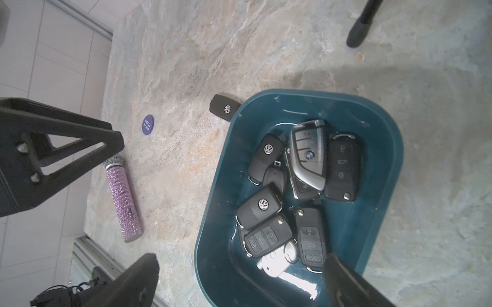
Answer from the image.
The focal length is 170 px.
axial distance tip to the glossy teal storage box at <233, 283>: 8.2 centimeters.
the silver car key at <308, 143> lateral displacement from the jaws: Right: 7.9 centimeters.
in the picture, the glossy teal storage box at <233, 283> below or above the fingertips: Below.
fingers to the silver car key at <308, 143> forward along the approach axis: 12.6 centimeters.
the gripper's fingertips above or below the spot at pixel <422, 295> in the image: Above.
